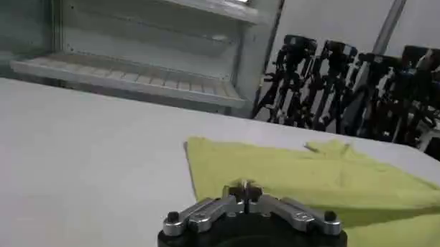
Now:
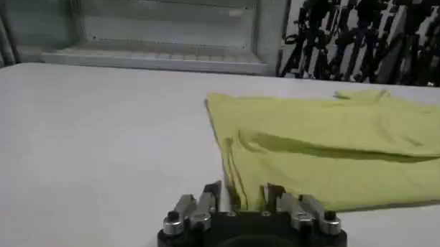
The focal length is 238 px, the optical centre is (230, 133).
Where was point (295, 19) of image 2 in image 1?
[274, 60]
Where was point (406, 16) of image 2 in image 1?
[369, 71]
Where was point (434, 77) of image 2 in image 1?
[389, 127]
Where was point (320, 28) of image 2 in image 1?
[295, 71]
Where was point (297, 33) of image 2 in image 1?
[274, 73]
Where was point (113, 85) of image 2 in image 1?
[91, 116]
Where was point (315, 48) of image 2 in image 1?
[290, 90]
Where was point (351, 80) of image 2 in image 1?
[320, 121]
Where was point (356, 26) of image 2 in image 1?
[327, 74]
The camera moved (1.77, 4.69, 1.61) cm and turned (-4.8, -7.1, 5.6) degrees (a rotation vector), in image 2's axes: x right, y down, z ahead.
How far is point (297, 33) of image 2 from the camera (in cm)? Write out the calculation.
Same point in image 1: (274, 73)
Lens distortion: small
Without the rotation = (274, 73) rotated by (4.8, 7.1, -5.6) degrees = (299, 43)
Parallax in y = 43 - 33 = 10 px
Pixels from centre = 43 - 133 = -90 px
Depth = (focal length * move down - pixels from centre * move ahead) / parallax = (238 * 4.69 - (-90) * 1.61) / 10 = (1116.22 - (-144.9)) / 10 = 1261.12 / 10 = 126.1 cm
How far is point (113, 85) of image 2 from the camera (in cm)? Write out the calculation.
Same point in image 1: (91, 116)
Lens distortion: small
Without the rotation = (91, 116) rotated by (4.8, 7.1, -5.6) degrees = (125, 109)
Parallax in y = 109 - 85 = 24 px
Pixels from centre = 109 - 133 = -24 px
Depth = (focal length * move down - pixels from centre * move ahead) / parallax = (238 * 4.69 - (-24) * 1.61) / 24 = (1116.22 - (-38.64)) / 24 = 1154.86 / 24 = 48.1 cm
